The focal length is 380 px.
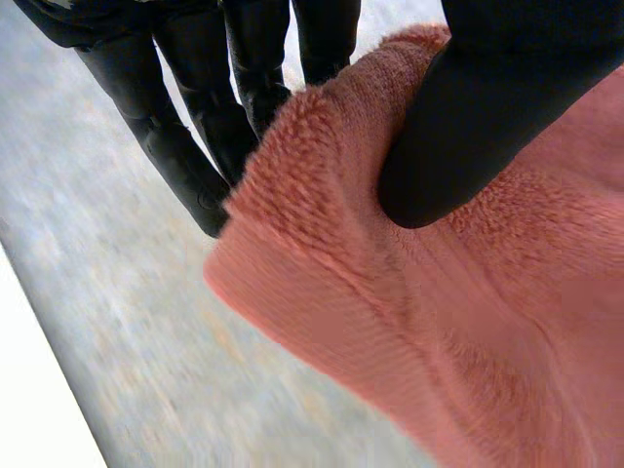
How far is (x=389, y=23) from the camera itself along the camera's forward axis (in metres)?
0.649
